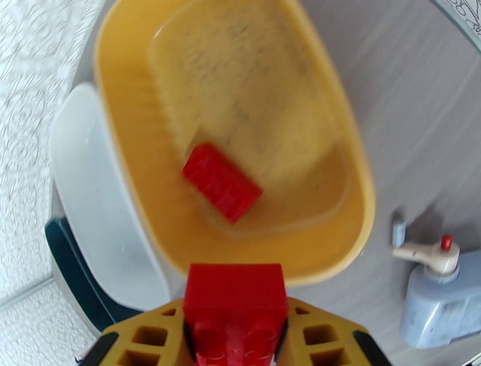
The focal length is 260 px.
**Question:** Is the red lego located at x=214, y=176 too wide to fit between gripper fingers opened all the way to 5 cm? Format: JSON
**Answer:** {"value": false}

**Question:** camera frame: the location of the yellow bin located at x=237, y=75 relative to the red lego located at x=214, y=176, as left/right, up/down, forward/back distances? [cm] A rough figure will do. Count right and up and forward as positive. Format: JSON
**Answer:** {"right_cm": 2, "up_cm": 8, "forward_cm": -1}

